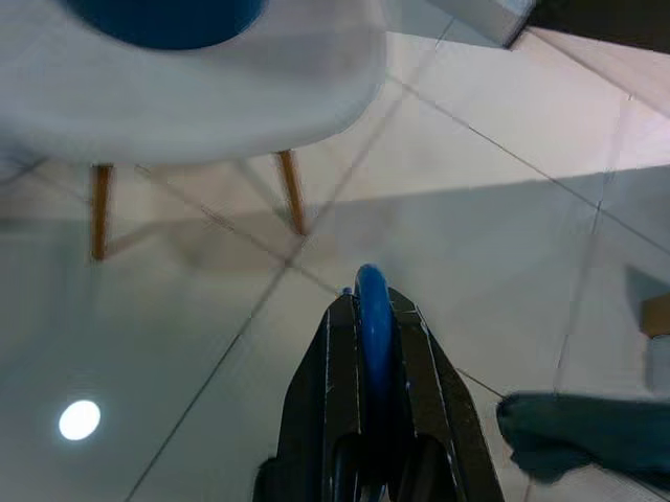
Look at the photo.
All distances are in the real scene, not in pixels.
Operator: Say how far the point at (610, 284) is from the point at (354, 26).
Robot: Around 82.2 centimeters.
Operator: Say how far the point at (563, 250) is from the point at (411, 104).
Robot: Around 48.7 centimeters.
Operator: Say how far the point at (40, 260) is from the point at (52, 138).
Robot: Around 51.1 centimeters.
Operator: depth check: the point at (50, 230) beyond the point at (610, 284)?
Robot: No.
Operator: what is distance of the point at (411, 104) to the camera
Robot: Around 101.7 centimeters.
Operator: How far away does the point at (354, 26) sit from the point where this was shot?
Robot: Around 48.6 centimeters.
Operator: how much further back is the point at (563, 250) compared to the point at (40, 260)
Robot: Around 17.2 centimeters.
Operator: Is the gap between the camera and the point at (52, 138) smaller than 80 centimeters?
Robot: Yes.
